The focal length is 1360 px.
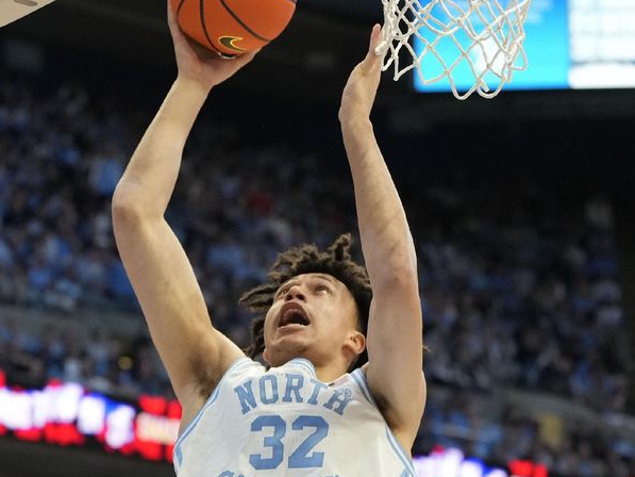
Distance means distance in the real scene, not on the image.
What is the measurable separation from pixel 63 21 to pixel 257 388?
12.5 metres

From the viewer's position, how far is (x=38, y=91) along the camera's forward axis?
14.7m

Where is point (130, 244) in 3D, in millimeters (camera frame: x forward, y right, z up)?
(2964, -409, -13)

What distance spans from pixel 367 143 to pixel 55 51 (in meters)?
12.9

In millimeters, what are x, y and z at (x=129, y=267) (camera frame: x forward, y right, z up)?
(2996, -415, -65)

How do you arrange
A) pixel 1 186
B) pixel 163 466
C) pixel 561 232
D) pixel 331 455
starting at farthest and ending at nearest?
pixel 561 232 → pixel 1 186 → pixel 163 466 → pixel 331 455

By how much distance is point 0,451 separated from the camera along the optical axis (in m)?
9.27

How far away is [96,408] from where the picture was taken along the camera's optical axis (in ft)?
30.5

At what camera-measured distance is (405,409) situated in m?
2.87

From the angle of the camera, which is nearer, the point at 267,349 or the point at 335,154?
the point at 267,349

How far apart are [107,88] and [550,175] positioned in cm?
560

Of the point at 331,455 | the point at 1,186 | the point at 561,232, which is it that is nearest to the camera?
the point at 331,455

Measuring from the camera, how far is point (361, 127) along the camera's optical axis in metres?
2.95

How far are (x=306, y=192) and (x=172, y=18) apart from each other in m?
12.8

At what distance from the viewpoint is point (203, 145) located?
51.7 ft

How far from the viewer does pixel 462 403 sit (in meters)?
11.5

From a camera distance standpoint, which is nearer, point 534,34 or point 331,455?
point 331,455

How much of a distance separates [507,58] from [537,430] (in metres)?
8.26

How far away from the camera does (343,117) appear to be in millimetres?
2977

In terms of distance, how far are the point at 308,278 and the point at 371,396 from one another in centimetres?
38

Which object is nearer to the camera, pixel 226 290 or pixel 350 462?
pixel 350 462

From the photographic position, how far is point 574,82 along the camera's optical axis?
13.7m

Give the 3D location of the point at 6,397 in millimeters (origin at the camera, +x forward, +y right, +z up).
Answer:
(8932, -2042, -1045)
